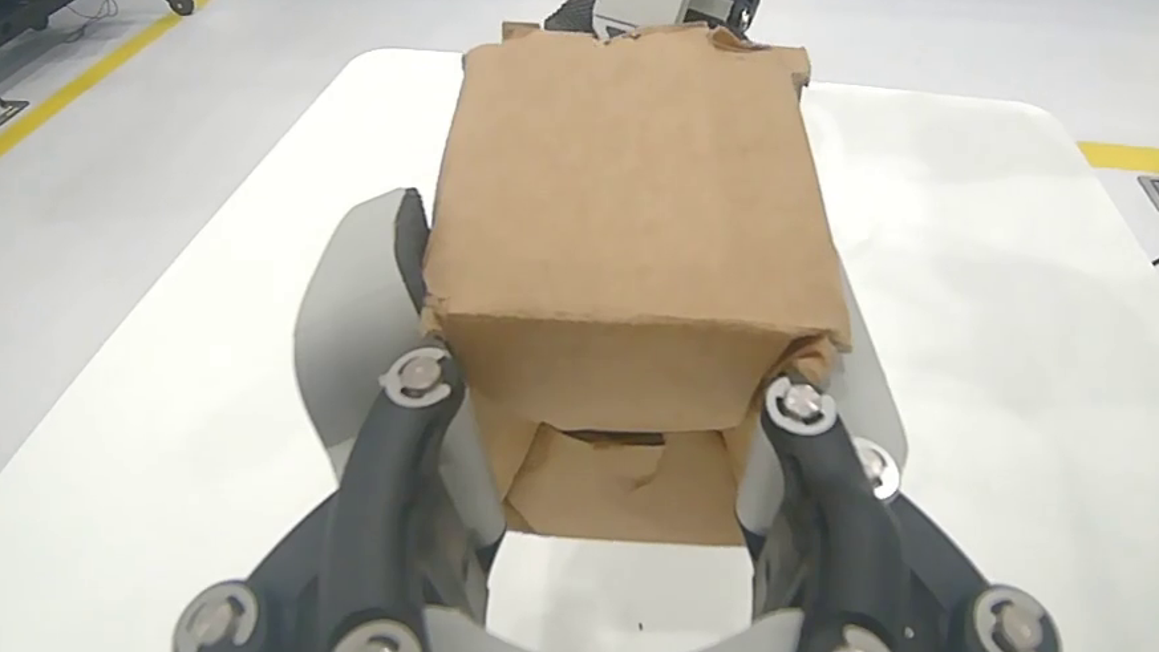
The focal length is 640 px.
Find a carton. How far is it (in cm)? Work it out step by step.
Position in the image: (629, 202)
Edge pixels: (426, 285), (841, 285)
Span in the image = 841 - 426 = 415 px
True span ≈ 6.4 cm
Distance from the camera = focal length × true span / span in the image = 640 × 6.4 / 415 = 9.9 cm
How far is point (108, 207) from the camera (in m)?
1.361
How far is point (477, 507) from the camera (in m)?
0.096
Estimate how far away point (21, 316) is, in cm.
114.0
